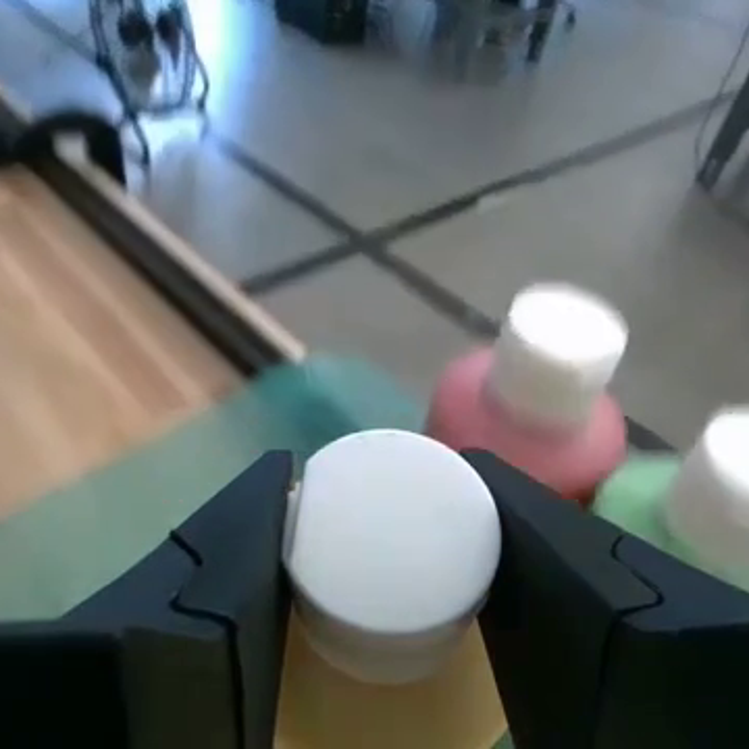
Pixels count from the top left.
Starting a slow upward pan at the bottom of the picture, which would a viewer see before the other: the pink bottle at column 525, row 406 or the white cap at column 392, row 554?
The white cap
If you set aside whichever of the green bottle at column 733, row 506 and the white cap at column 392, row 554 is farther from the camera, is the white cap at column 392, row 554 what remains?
Yes
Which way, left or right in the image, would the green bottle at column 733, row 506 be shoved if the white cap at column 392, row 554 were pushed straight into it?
Right
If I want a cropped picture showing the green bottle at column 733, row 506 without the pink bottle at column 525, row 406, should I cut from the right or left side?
Left
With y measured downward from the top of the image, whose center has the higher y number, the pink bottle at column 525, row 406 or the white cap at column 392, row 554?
The white cap
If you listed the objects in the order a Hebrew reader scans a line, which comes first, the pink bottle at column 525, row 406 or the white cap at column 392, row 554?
The pink bottle
